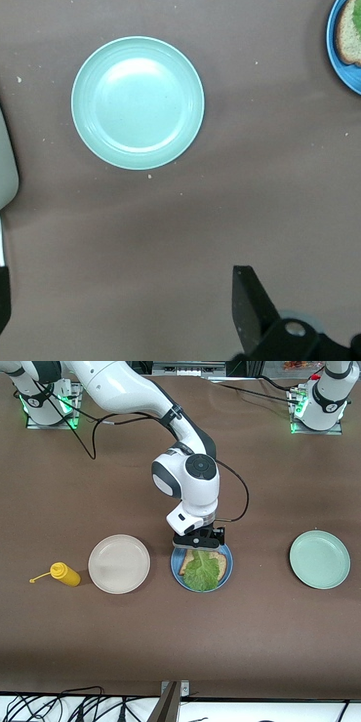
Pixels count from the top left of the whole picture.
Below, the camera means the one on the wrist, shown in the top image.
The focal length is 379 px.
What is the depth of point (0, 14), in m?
0.57
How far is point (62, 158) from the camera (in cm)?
60.4
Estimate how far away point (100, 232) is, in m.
0.62
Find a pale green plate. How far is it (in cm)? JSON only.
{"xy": [138, 102], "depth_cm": 58.1}
